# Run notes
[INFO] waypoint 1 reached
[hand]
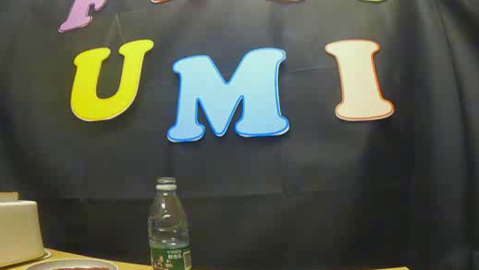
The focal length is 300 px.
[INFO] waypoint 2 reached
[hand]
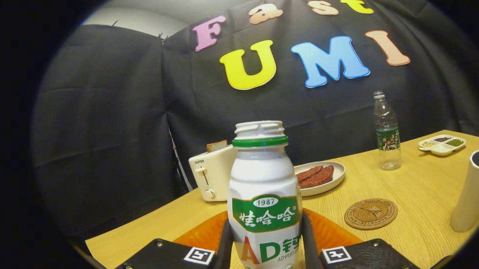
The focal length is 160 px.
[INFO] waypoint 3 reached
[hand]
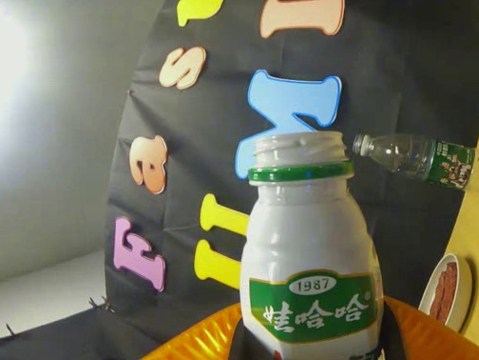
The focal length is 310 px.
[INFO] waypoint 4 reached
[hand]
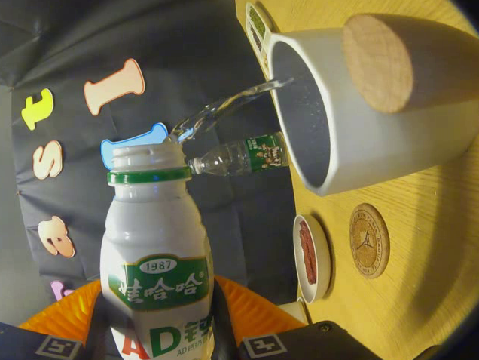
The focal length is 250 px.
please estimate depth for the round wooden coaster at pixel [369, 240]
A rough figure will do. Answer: I'd estimate 21 cm.
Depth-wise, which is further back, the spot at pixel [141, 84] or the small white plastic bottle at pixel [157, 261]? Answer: Probably the spot at pixel [141, 84].
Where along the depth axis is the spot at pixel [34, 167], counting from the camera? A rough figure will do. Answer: Around 90 cm.
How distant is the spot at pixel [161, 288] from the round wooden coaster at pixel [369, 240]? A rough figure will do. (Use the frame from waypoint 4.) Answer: About 21 cm.
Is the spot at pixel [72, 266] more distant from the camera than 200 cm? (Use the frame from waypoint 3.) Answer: nope
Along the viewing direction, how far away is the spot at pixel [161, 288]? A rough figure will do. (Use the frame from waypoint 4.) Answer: It's roughly 9 cm from the lens.
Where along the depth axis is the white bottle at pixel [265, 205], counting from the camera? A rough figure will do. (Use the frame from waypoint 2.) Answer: 9 cm.
